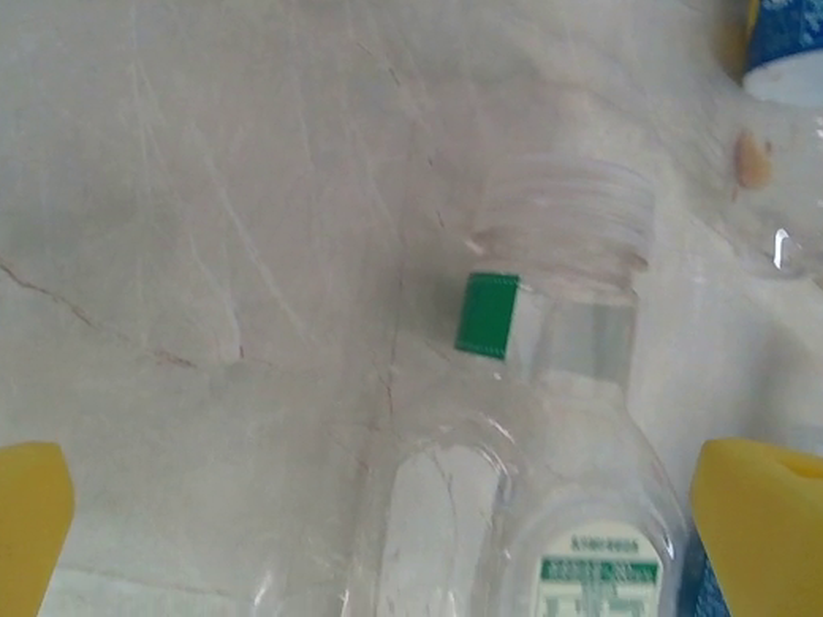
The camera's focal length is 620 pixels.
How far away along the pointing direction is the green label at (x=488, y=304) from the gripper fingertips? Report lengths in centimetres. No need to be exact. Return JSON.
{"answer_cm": 7}
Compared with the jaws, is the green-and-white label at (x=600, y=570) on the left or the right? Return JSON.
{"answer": "right"}
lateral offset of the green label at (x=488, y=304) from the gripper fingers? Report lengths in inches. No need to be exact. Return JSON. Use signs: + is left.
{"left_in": -1}
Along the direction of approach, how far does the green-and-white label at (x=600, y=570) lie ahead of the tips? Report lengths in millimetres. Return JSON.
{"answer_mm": 25}
